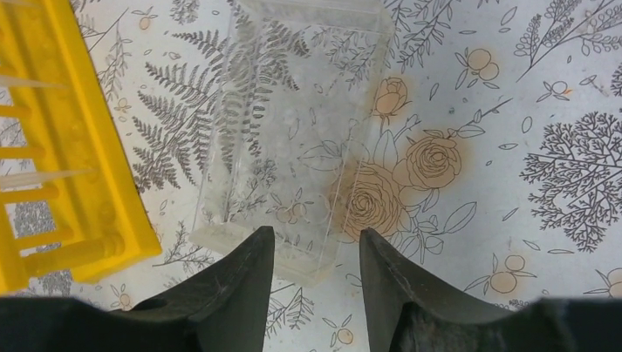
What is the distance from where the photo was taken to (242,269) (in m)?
0.097

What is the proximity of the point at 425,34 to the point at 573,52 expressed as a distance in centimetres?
6.5

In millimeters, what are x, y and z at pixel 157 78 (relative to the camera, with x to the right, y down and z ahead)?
(-102, -64, 254)

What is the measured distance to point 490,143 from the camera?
0.177m

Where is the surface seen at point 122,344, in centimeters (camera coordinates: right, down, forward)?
(-2.1, 1.9, 4.2)

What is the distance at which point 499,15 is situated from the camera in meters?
0.174

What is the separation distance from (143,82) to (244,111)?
0.083m

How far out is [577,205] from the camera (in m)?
0.164

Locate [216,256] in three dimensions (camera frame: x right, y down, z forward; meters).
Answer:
(-0.061, 0.052, 0.242)

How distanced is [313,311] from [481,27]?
0.567 ft

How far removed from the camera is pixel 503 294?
6.98 inches

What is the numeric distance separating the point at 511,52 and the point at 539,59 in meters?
0.012

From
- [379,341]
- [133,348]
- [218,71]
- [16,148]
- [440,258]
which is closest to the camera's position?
[133,348]

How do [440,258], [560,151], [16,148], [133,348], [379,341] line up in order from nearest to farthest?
[133,348] < [379,341] < [560,151] < [440,258] < [16,148]

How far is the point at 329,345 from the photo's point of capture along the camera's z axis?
21.4 cm

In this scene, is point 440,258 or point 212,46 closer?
point 440,258

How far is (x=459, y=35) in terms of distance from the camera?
0.181m

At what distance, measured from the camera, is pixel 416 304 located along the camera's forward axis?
72 mm

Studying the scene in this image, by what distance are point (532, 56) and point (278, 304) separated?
0.187 meters

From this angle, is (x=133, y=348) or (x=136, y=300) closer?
(x=133, y=348)

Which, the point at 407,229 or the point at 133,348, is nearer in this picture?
the point at 133,348

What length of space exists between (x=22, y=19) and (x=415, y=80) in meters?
0.285

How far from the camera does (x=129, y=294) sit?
27.4 centimetres
